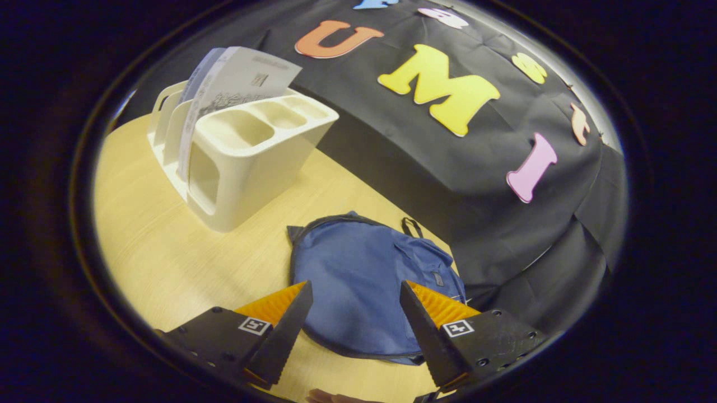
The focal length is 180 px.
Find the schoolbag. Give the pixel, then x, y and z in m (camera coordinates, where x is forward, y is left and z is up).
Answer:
(358, 274), at (0.246, -0.004, -0.089)

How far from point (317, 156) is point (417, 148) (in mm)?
339

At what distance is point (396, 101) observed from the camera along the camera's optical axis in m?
0.497

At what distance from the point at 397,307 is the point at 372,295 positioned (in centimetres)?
4.8

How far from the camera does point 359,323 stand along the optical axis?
0.614 ft

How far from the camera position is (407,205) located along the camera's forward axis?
26.28 inches

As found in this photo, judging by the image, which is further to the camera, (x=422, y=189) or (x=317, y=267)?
(x=422, y=189)

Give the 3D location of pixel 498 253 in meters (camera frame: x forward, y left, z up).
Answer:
(0.676, -0.689, -0.195)

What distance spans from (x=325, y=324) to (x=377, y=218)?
387 millimetres

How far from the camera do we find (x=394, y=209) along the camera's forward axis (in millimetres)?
647

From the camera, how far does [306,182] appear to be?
0.435 metres

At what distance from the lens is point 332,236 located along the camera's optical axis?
28.1cm

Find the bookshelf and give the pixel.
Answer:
(252, 157)

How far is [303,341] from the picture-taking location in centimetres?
17.3

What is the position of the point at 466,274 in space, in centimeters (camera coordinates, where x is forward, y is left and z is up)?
(76.4, -55.6, -32.0)

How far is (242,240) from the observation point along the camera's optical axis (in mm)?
230

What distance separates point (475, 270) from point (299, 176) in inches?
35.71

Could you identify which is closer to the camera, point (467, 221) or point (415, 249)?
point (415, 249)

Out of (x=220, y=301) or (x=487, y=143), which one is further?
(x=487, y=143)
